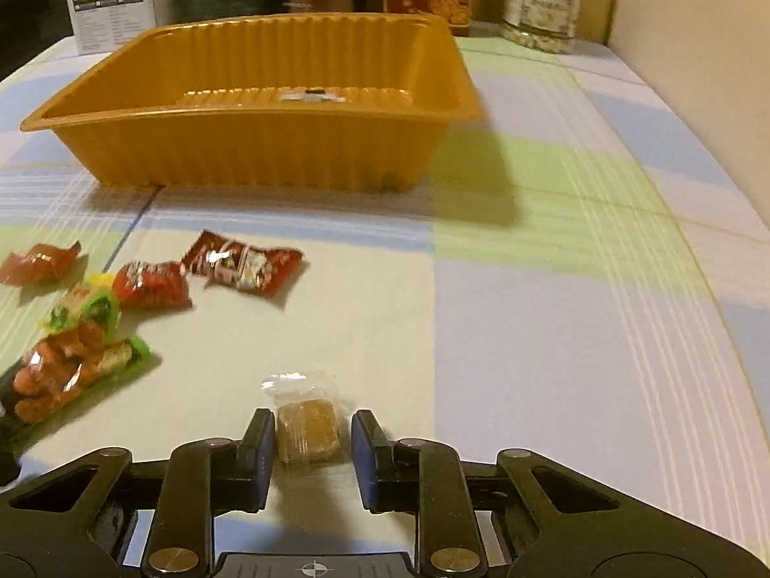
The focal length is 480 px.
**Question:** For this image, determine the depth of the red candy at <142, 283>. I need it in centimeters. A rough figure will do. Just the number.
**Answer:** 21

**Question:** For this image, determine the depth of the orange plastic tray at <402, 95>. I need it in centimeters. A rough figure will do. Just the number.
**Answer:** 37

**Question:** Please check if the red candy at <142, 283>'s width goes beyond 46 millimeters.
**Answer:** nope

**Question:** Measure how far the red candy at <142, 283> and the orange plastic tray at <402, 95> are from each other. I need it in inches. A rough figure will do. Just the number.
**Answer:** 11

